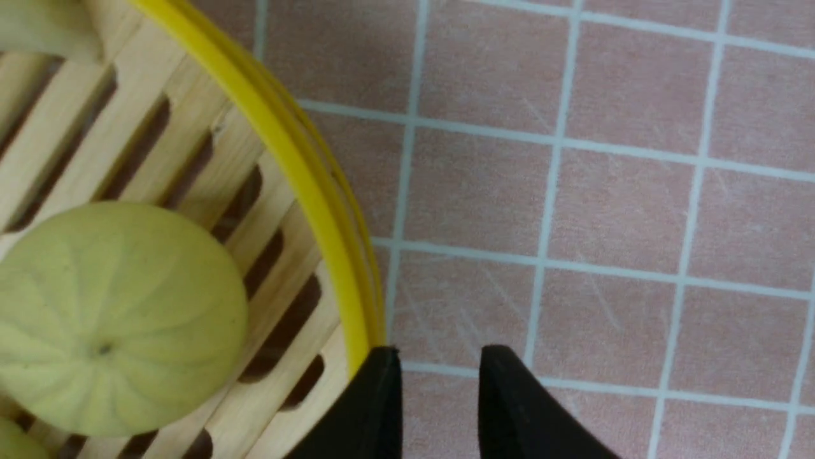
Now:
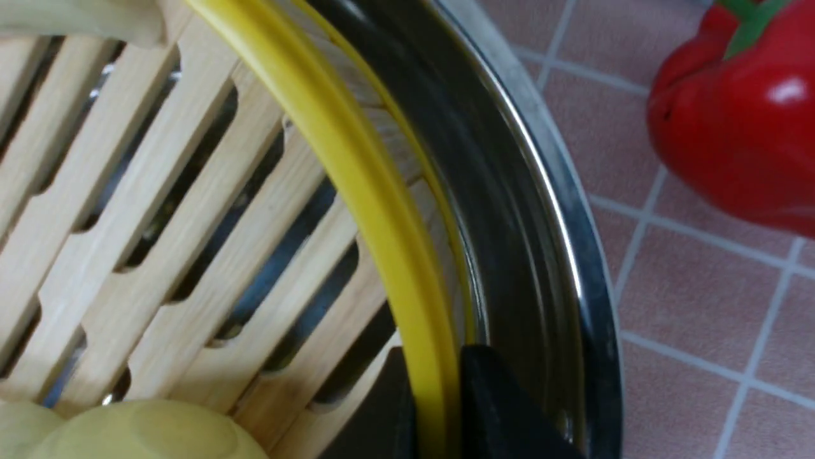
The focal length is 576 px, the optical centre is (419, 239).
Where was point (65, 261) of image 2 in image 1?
out of view
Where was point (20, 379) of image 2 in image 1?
out of view
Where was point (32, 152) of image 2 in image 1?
out of view
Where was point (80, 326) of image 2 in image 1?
out of view
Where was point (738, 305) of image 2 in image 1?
out of view
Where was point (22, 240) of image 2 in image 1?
out of view
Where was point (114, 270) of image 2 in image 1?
out of view
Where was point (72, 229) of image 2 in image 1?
out of view
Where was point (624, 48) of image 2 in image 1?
out of view
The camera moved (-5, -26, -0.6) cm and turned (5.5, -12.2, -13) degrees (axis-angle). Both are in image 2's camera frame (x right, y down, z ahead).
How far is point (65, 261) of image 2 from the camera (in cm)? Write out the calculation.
In image 1: out of view, so can't triangulate
Estimated depth: about 15.7 cm
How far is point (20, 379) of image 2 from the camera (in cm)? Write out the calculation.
In image 1: out of view, so can't triangulate
Estimated depth: about 16.5 cm
